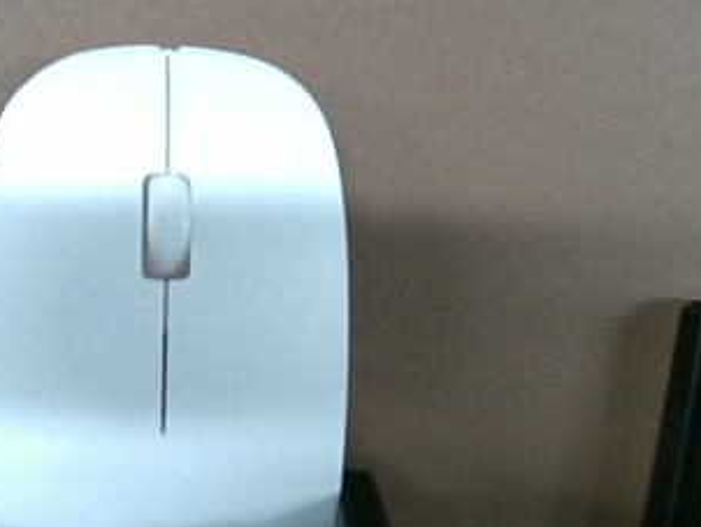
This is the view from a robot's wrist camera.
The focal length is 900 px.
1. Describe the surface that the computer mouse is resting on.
It is resting on a plain, flat brown surface.
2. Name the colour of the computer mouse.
The computer mouse is white.
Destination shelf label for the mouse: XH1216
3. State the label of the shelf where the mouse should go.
The mouse should go to the shelf labelled XH1216.
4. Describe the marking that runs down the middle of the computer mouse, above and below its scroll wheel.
A thin dark straight line
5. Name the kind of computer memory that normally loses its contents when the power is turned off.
RAM (volatile memory)
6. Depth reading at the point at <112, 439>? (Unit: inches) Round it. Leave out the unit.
5
